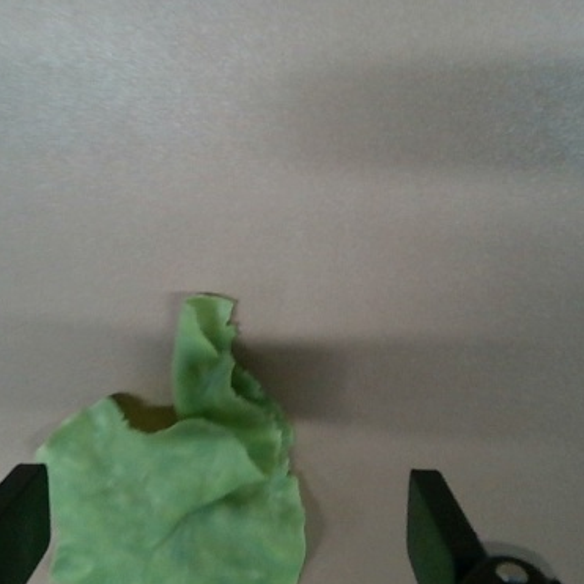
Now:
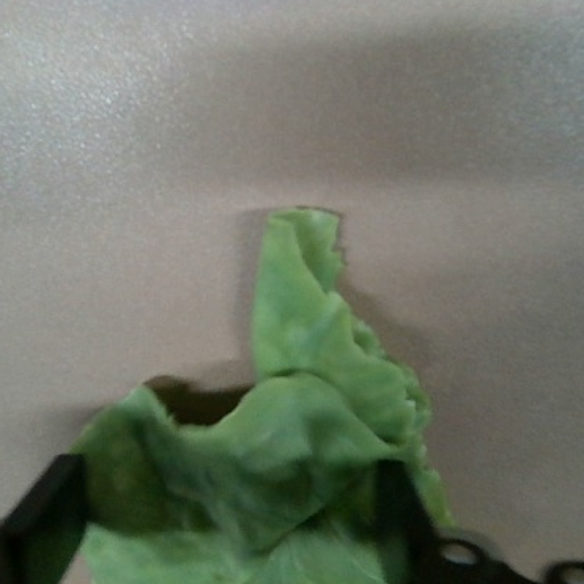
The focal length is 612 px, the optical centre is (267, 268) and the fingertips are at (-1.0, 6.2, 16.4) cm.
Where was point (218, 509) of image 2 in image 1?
[143, 493]
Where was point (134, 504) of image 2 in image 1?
[85, 480]
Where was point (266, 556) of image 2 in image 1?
[174, 528]
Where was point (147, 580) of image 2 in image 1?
[91, 532]
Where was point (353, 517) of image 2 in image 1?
[231, 505]
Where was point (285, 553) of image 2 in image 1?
[187, 527]
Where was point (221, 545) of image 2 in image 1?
[143, 516]
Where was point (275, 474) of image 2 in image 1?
[182, 480]
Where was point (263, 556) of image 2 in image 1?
[172, 528]
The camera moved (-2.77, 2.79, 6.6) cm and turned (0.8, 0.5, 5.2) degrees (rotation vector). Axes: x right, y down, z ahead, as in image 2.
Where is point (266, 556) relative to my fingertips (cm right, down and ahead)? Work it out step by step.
Match in image 1: (174, 528)
Lens distortion: small
Corrected for the turn = (174, 528) rotated by (-0.8, -0.5, -5.2) degrees = (192, 546)
Disparity in x = 192 - 266 = -74 px
Pixels from centre = 192 - 267 = -75 px
Depth = (focal length * move right - pixels from centre * move ahead) / disparity = (612 * (-2.77) - (-75) * 6.6) / (-74) = (-1695.24 - (-495)) / (-74) = -1200.24 / (-74) = 16.2 cm
Right of the camera = (x - centre x) * depth / focal length = (266 - 267) * 16.2 / 612 = 0.0 cm
Down from the camera = (y - centre y) * depth / focal length = (556 - 268) * 16.2 / 612 = 7.6 cm
Offset = (right, down, depth) - fingertips = (0.0, 7.6, 16.2) - (-1.0, 6.2, 16.4) = (1.0, 1.4, -0.2) cm
Would closing now pinch that exact spot? maybe
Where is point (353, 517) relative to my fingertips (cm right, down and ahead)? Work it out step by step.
Match in image 1: (231, 505)
Lens distortion: small
Corrected for the turn = (231, 505) rotated by (-0.8, -0.5, -5.2) degrees = (248, 518)
Disparity in x = 248 - 353 = -105 px
Pixels from centre = 248 - 267 = -19 px
Depth = (focal length * move right - pixels from centre * move ahead) / disparity = (612 * (-2.77) - (-19) * 6.6) / (-105) = (-1695.24 - (-125.4)) / (-105) = -1569.84 / (-105) = 15.0 cm
Right of the camera = (x - centre x) * depth / focal length = (353 - 267) * 15.0 / 612 = 2.1 cm
Down from the camera = (y - centre y) * depth / focal length = (517 - 268) * 15.0 / 612 = 6.1 cm
Offset = (right, down, depth) - fingertips = (2.1, 6.1, 15.0) - (-1.0, 6.2, 16.4) = (3.1, -0.1, -1.4) cm
Would closing now pinch that exact spot? maybe
